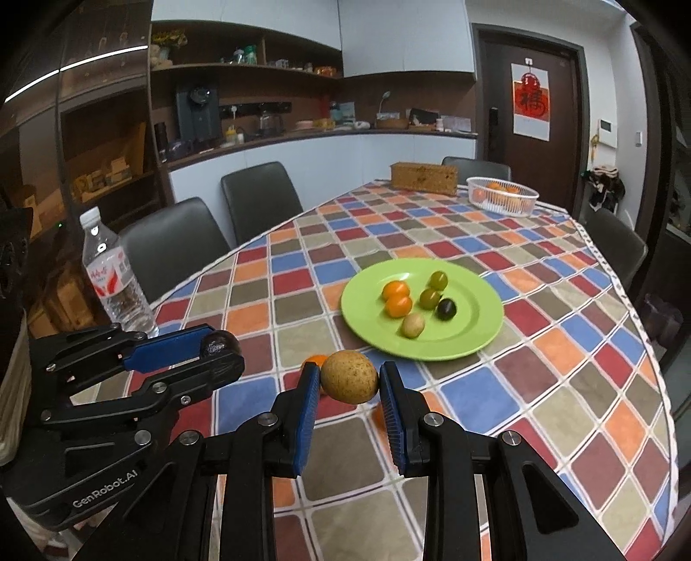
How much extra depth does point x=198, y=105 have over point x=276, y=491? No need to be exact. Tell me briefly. I'd say 79 centimetres.
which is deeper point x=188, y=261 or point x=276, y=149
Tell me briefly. The farther one is point x=276, y=149.
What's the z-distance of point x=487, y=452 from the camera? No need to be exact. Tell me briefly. 6 centimetres or so.
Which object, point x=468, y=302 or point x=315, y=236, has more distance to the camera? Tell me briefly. Looks like point x=315, y=236.
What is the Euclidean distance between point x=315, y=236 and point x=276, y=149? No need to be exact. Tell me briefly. 89 centimetres
